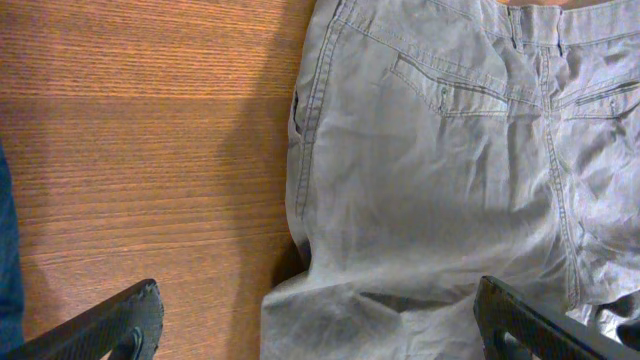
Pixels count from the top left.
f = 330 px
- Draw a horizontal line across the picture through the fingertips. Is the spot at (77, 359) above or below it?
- below
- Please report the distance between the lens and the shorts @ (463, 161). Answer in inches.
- 11.8 inches
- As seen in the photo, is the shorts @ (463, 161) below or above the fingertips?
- above
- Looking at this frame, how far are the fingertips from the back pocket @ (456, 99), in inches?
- 10.3 inches
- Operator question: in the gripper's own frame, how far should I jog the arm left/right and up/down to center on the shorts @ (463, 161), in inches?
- right 5.2 inches / down 1.7 inches
